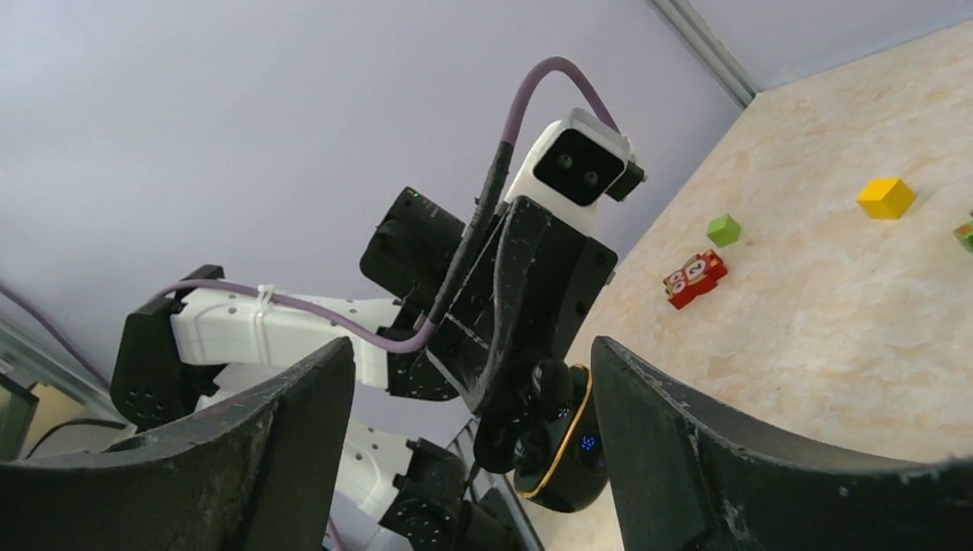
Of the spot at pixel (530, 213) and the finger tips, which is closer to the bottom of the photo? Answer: The finger tips
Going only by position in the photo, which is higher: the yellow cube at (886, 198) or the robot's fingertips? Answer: The yellow cube at (886, 198)
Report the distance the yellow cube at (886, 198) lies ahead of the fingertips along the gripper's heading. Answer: About 23.6 cm
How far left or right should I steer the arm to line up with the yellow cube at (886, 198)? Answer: 34.0 cm to the right
